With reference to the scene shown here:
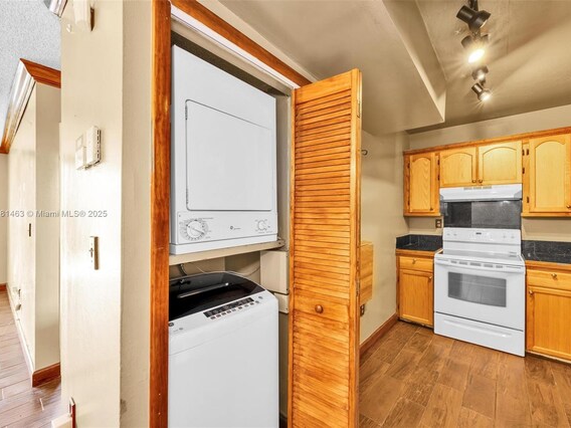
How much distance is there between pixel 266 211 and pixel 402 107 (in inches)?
58.6

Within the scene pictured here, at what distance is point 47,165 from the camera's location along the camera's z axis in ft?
7.40

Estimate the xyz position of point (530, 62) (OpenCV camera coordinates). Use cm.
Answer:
(185, -114, 189)

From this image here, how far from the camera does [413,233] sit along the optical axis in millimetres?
3638

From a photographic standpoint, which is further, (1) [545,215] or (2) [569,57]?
(1) [545,215]

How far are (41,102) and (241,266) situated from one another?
2110mm

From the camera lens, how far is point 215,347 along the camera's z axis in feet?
3.42

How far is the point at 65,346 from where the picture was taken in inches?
63.5

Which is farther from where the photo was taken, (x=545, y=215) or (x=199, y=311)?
(x=545, y=215)

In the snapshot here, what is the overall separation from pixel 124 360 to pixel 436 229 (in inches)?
143

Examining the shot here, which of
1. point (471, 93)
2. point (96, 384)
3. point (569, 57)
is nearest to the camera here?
point (96, 384)

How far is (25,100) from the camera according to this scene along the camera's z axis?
2.60 m

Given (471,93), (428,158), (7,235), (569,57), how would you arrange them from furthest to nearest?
(7,235) > (428,158) > (471,93) > (569,57)

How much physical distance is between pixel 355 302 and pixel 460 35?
1.80 metres

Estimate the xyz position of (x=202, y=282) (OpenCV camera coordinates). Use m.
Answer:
(-0.43, 0.36, 1.40)

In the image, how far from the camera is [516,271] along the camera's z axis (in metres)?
2.41

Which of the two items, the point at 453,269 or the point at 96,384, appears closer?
the point at 96,384

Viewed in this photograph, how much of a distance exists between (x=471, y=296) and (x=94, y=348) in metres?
3.14

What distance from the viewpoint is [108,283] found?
897 millimetres

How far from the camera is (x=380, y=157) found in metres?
2.91

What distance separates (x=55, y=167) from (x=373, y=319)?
323cm

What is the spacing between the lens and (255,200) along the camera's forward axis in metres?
1.25

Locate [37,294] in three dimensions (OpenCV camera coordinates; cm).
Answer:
(-197, 65, 222)
